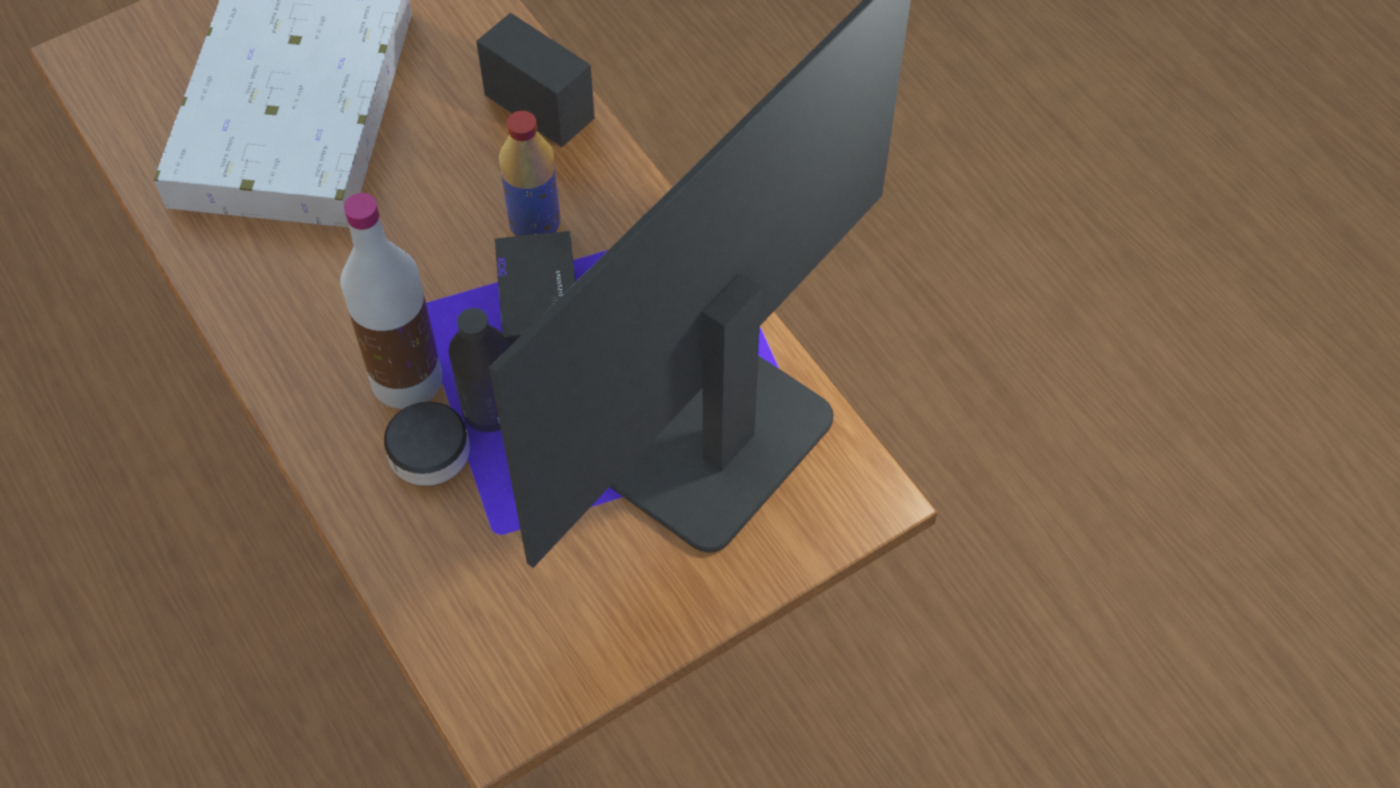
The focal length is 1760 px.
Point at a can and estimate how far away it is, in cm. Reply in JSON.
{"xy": [426, 443], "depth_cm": 178.8}
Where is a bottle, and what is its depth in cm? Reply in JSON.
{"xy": [388, 311], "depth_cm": 169.6}
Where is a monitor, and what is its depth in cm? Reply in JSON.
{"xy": [703, 313], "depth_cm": 157.8}
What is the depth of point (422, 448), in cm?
178.5
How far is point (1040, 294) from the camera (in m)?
2.78
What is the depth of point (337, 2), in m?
2.08
